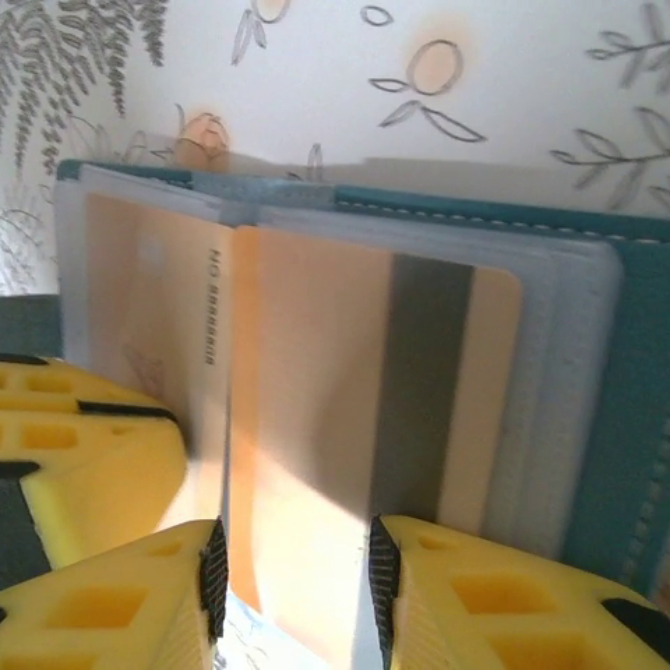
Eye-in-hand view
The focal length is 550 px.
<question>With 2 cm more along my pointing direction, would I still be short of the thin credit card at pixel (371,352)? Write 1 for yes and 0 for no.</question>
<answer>0</answer>
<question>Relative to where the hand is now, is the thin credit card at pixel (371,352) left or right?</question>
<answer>Right</answer>
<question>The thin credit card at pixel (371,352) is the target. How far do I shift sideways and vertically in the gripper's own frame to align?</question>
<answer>1.1 cm right and 3.2 cm up</answer>
